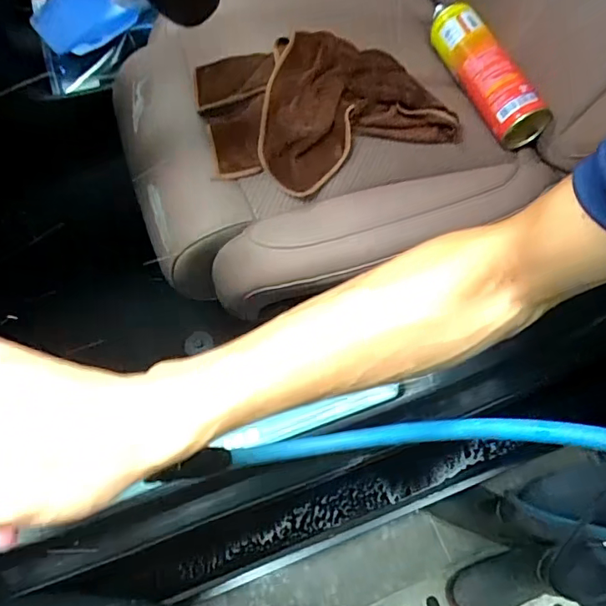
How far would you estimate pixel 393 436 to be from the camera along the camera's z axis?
372 millimetres

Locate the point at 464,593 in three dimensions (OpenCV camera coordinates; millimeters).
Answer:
(326, 587, 1042)

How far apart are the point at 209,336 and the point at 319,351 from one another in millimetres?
611

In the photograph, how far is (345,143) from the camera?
0.60 metres

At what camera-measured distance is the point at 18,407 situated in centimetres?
20.5

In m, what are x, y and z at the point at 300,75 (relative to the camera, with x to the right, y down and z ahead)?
(-0.004, -0.276, 0.624)

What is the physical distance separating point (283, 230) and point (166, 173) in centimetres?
15.6

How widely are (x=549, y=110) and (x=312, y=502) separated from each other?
2.040ft

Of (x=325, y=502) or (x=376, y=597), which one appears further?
(x=376, y=597)

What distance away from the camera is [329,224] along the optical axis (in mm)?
553

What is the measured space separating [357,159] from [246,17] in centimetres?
33.5

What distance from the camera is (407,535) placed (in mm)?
1122

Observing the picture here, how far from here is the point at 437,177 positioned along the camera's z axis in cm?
65.6

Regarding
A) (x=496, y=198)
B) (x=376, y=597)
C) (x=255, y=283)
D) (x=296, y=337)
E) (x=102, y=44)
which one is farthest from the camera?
(x=376, y=597)

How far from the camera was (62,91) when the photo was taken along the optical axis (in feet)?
2.93

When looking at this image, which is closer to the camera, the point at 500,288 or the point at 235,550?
the point at 500,288

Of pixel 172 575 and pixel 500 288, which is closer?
pixel 500 288

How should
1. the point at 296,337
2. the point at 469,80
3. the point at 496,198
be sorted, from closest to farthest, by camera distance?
the point at 296,337 → the point at 496,198 → the point at 469,80

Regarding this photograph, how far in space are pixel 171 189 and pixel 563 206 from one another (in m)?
0.41

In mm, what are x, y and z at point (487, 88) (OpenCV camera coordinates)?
(248, -288, 693)

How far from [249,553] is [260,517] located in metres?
0.06

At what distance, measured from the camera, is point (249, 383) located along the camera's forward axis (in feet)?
0.84

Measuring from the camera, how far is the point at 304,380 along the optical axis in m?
0.27
